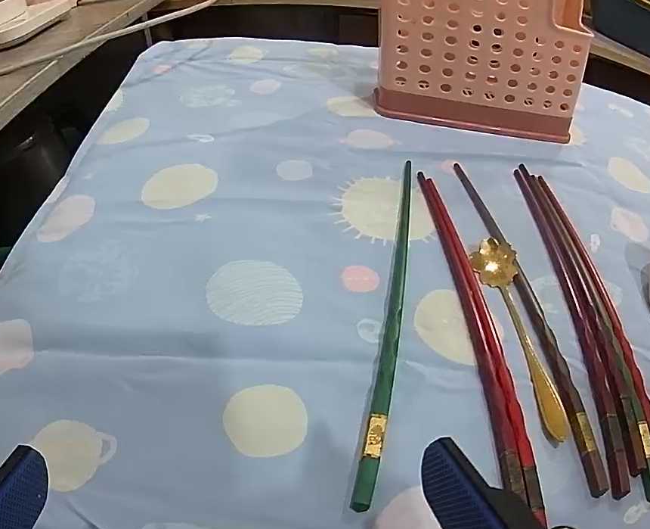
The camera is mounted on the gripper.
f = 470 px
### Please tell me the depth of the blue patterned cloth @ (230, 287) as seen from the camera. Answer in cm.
Relative to the camera, the blue patterned cloth @ (230, 287) sits at a depth of 23.6 cm.

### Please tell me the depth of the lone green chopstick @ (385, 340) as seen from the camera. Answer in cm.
Relative to the camera, the lone green chopstick @ (385, 340) sits at a depth of 21.7 cm.

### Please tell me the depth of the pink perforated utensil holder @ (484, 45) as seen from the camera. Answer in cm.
Relative to the camera, the pink perforated utensil holder @ (484, 45) sits at a depth of 32.8 cm.

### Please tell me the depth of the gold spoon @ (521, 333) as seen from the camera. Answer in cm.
Relative to the camera, the gold spoon @ (521, 333) sits at a depth of 22.5 cm.

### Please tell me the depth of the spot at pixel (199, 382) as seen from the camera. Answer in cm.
Relative to the camera, the spot at pixel (199, 382) sits at a depth of 19.5 cm.

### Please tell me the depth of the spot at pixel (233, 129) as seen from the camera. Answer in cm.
Relative to the camera, the spot at pixel (233, 129) sits at a depth of 35.9 cm.

